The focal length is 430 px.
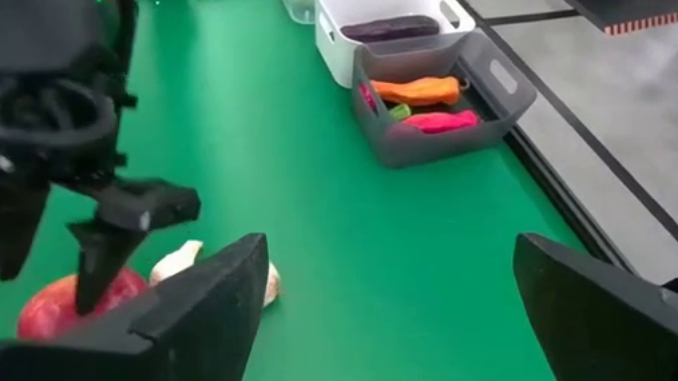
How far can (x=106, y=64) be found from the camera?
24.7cm

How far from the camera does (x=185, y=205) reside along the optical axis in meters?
0.258

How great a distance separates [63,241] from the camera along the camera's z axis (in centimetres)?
41.3

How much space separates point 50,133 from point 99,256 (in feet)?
0.260

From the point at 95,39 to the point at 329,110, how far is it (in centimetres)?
37.7

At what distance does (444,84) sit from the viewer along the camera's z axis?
1.848 feet

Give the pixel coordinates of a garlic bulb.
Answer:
(179,264)

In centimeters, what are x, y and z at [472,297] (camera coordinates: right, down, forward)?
(13.2, 10.5, 42.5)

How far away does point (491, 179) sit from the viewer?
521 mm

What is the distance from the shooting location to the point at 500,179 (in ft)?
1.716

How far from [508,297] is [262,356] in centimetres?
24.4

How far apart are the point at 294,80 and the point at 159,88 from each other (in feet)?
0.567

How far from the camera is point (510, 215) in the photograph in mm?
492

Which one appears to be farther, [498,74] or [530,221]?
[498,74]

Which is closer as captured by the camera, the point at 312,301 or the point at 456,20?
the point at 312,301

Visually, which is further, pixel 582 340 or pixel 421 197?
pixel 421 197

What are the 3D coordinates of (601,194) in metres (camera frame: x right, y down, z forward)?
(1.134, 0.018, 1.828)

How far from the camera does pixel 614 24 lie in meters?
2.729
